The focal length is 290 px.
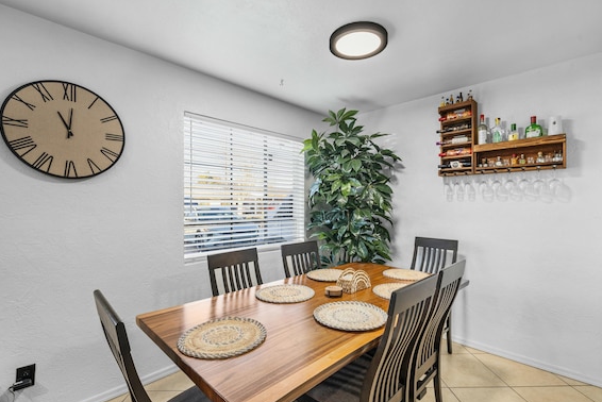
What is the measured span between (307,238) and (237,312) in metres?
2.09

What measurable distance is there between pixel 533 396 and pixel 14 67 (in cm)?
398

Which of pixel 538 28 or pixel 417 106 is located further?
pixel 417 106

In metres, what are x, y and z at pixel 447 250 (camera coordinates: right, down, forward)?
(1.37, 0.46, 2.70)

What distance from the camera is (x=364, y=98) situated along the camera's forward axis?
315 centimetres

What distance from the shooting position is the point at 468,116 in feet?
8.78

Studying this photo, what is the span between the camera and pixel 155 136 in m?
2.31

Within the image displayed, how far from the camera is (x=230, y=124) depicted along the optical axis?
2817mm

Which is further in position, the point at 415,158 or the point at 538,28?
the point at 415,158

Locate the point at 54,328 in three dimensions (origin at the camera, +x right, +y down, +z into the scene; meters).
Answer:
(-1.54, 0.80, 1.82)

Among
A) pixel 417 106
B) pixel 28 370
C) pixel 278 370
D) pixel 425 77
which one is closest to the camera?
pixel 278 370

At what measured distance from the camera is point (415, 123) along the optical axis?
10.4ft

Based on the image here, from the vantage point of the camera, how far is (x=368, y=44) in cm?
198

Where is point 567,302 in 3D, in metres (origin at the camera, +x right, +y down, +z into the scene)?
(2.11, 0.81, 2.27)

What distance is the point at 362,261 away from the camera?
3.02 metres

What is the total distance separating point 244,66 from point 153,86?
0.72 metres

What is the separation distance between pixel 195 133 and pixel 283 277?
171 cm

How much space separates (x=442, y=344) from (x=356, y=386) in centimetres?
192

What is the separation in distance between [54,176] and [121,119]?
579 millimetres

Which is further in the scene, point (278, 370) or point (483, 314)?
point (483, 314)

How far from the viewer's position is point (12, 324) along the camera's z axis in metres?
1.70

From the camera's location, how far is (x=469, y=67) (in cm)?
245

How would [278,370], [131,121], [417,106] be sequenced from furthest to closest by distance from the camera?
1. [417,106]
2. [131,121]
3. [278,370]
